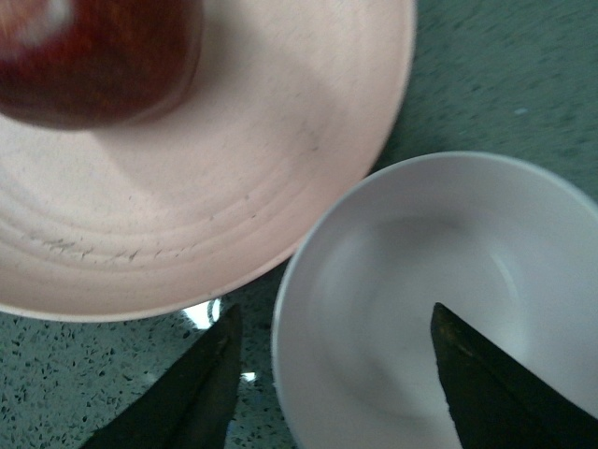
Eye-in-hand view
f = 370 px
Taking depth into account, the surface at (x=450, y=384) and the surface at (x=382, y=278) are 6.9 centimeters apart.
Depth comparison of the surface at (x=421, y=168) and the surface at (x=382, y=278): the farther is the surface at (x=382, y=278).
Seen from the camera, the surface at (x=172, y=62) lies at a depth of 11.2 centimeters.
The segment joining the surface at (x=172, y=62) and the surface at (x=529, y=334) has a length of 16.5 centimeters.
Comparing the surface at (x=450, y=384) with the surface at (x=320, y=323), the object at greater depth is the surface at (x=320, y=323).
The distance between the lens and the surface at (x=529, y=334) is 14.9 centimeters.
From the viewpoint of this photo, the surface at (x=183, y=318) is 15.4 centimeters away.
